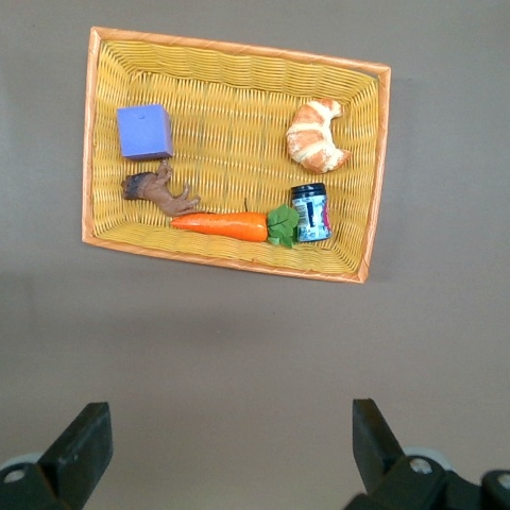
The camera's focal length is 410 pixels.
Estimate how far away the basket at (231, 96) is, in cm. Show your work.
Actual span ~ 39.3 cm
Edges: (86, 137), (382, 175)
Span in the image = sqrt((382 - 86)**2 + (175 - 137)**2) = 298 px
Distance from the camera = focal length * actual span / span in the image = 410 * 39.3 / 298 = 54.1 cm
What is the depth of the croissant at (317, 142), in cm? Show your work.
Actual span ~ 9.6 cm
Edges: (309, 102), (323, 172)
Span in the image = sqrt((323 - 309)**2 + (172 - 102)**2) = 71 px
Distance from the camera = focal length * actual span / span in the image = 410 * 9.6 / 71 = 55.4 cm
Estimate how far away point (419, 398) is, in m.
0.634
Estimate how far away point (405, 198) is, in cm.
60.5
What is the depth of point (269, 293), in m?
0.622
